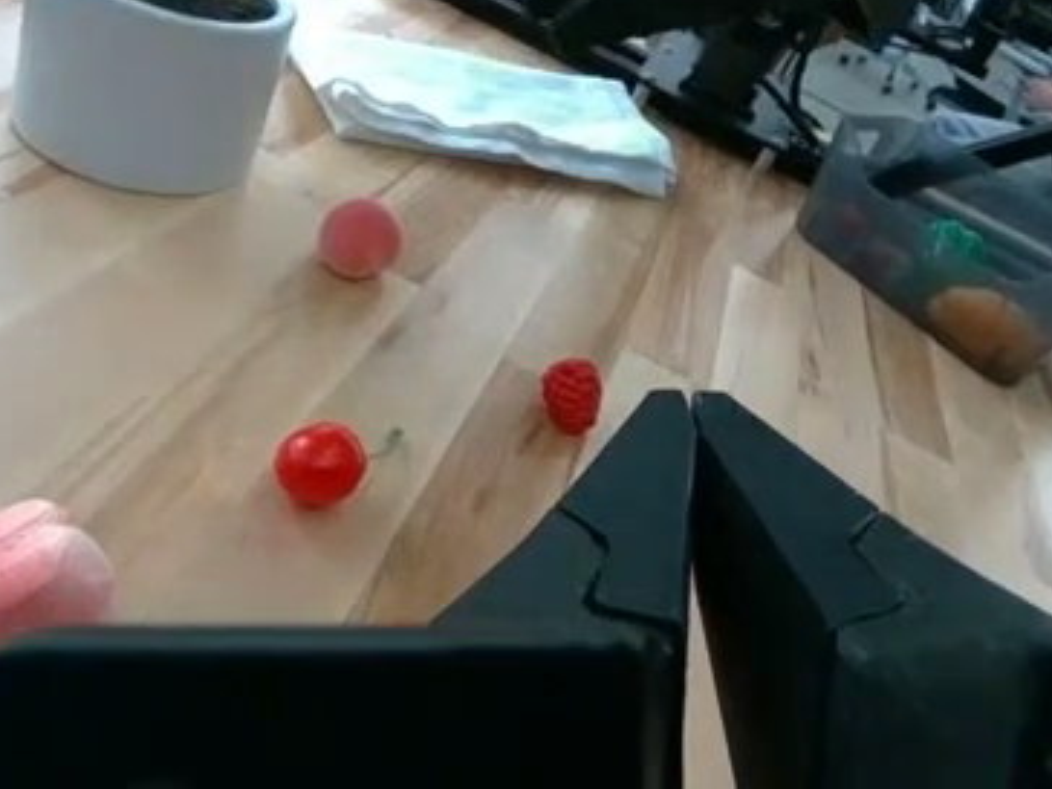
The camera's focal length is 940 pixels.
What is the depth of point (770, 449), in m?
0.088
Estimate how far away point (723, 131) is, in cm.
73.4
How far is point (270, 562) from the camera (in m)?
0.254
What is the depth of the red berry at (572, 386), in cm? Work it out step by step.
Actual size ≈ 2.7 cm
Edges: (572, 359), (572, 432)
Size in the image = 432 - 359 = 73 px
Distance = focal length × actual size / size in the image = 940 × 2.7 / 73 = 34.8 cm
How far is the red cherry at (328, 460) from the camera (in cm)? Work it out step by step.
Actual size ≈ 2.4 cm
Edges: (280, 485), (361, 445)
Size in the image = √((361 - 280)² + (485 - 445)²) = 90 px
Distance = focal length × actual size / size in the image = 940 × 2.4 / 90 = 25.1 cm
